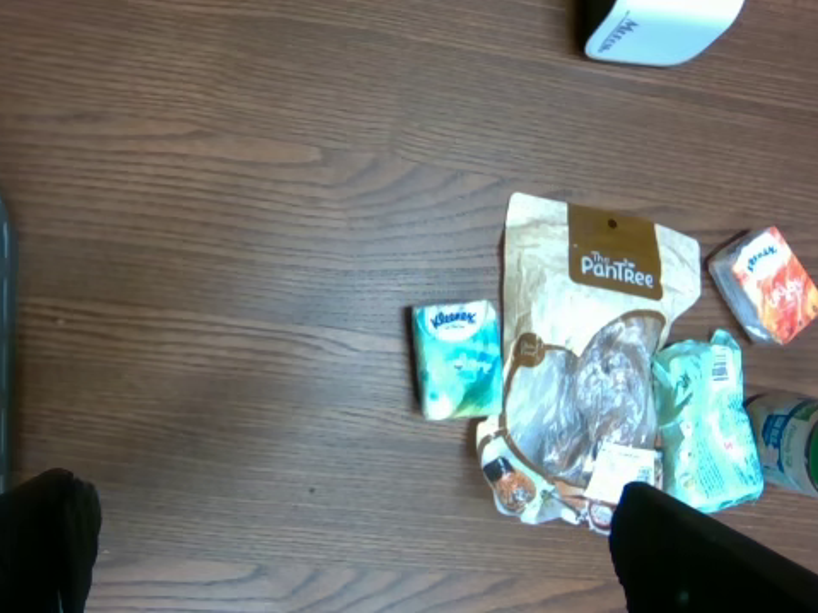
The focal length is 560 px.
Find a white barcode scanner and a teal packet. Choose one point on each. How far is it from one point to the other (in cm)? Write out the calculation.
White barcode scanner: at (648, 31), depth: about 37.9 cm
Teal packet: at (709, 444), depth: about 39.1 cm
Difference across the image: about 29.3 cm
Depth difference = 39.1 - 37.9 = 1.2 cm
Distance = sqrt(difference across the image^2 + depth difference^2) = sqrt(29.3^2 + 1.2^2) = 29.3 cm
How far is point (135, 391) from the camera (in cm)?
36.1
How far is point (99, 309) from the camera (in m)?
0.36
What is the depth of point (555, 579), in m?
0.40
